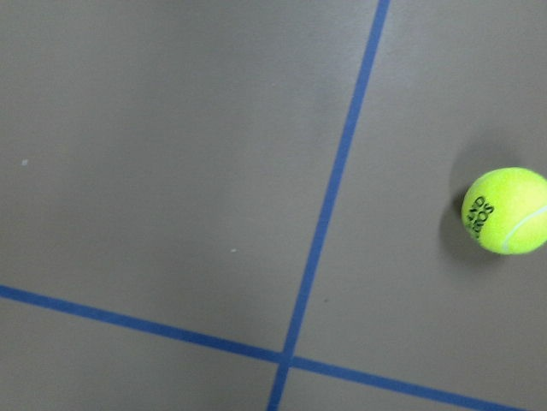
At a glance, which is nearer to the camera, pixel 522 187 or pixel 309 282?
pixel 522 187

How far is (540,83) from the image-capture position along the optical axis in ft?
1.17

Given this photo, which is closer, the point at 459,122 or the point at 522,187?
the point at 522,187

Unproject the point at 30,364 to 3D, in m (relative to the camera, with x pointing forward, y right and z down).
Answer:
(0.339, -0.210, 0.138)

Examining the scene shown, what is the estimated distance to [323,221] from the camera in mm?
349

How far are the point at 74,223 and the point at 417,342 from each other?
31.9 centimetres

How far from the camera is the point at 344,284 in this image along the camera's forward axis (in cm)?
34.9

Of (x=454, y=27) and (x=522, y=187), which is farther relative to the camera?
(x=454, y=27)

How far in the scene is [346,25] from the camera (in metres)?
0.35

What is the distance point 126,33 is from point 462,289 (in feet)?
1.23

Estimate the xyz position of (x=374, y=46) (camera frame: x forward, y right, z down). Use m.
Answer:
(0.352, 0.090, -0.140)

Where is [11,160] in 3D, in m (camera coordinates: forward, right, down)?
(0.340, -0.227, -0.038)

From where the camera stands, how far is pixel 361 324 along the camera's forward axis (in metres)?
0.35

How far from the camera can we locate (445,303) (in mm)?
352

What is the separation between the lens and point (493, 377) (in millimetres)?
353

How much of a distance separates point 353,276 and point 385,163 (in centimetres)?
10.4

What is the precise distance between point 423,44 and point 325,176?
148 mm

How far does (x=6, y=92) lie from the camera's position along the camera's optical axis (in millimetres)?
340

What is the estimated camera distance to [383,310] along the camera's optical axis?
0.35m

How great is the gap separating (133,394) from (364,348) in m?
0.20

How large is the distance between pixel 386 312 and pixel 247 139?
197 millimetres
